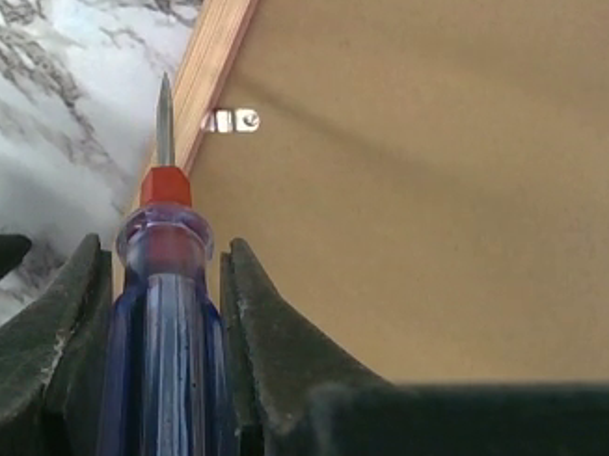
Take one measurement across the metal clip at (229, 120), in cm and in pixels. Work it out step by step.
Actual span ≈ 1.9 cm
Opposite edges: (209, 120), (259, 120)
Span in the image = 259 - 209 = 50 px
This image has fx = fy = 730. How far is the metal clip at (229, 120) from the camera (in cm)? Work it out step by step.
Distance = focal length * actual span / span in the image = 730 * 1.9 / 50 = 27.7 cm
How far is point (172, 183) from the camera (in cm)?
14.4
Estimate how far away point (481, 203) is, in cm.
24.3
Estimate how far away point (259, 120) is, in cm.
26.4
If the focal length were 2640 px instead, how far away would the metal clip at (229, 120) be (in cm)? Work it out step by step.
Distance = focal length * actual span / span in the image = 2640 * 1.9 / 50 = 100.3 cm
